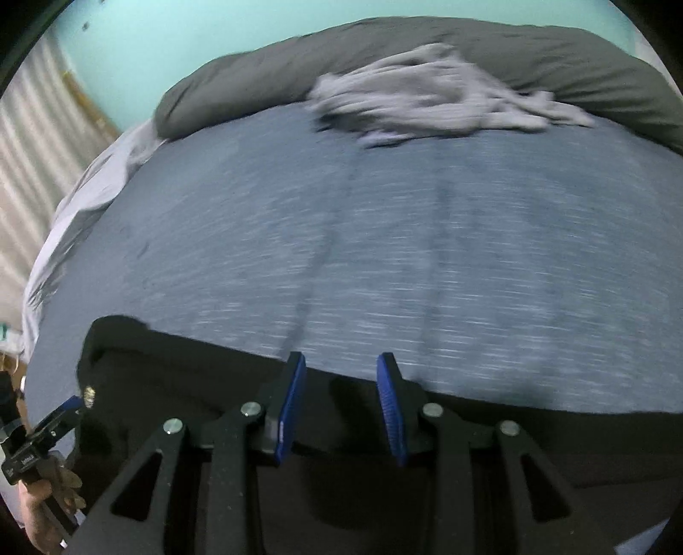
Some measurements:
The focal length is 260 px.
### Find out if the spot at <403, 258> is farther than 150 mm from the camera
Yes

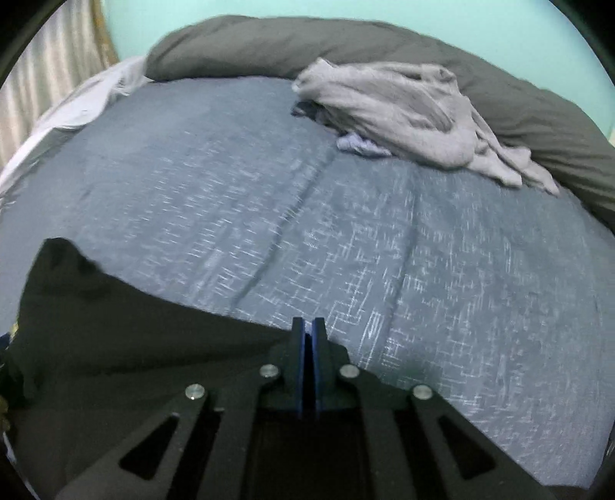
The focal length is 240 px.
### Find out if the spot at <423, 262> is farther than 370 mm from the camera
No

